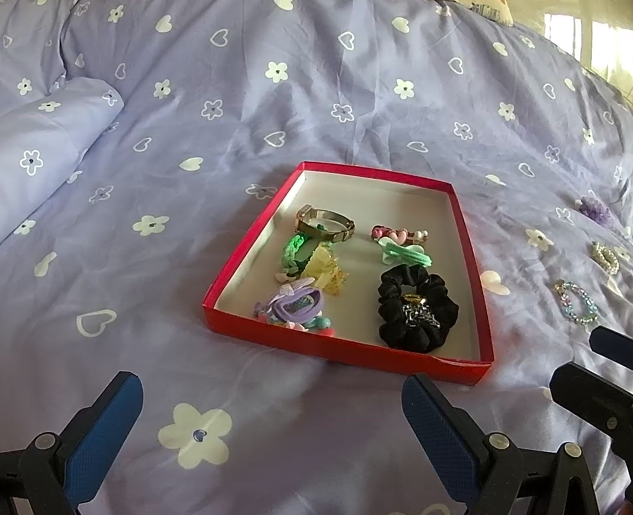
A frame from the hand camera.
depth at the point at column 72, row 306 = 21 centimetres
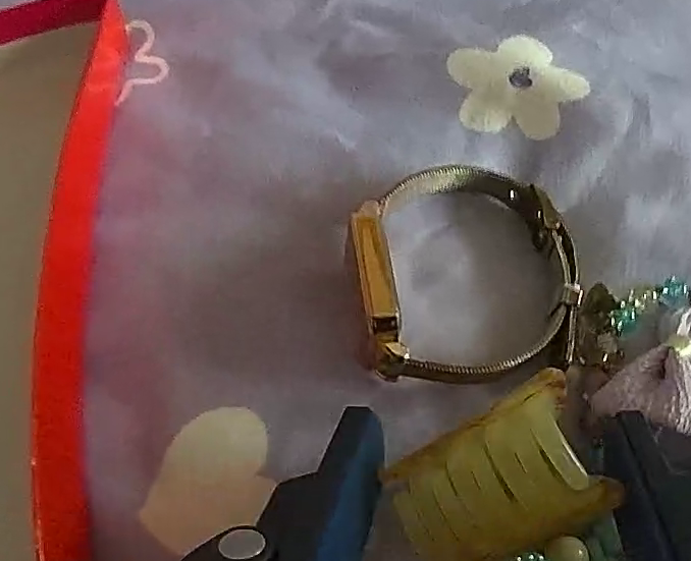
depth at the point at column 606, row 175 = 17 centimetres
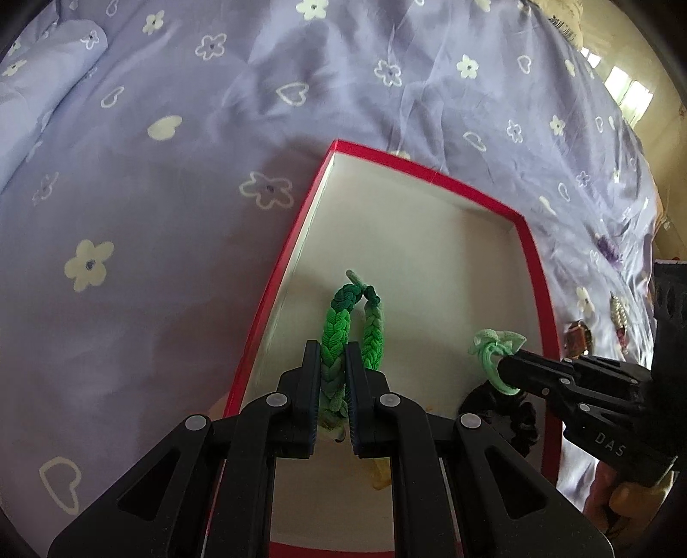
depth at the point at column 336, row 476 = 11 centimetres
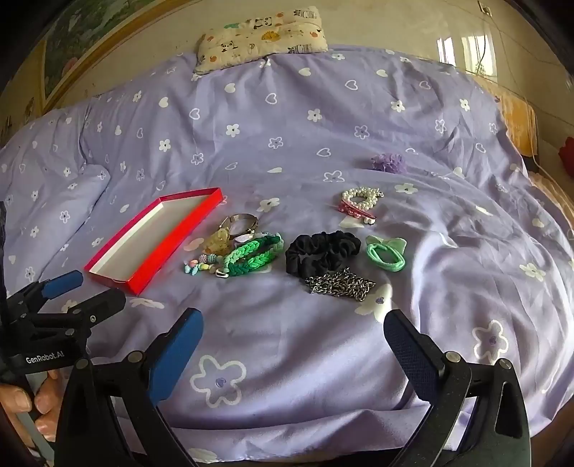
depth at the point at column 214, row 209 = 42 centimetres
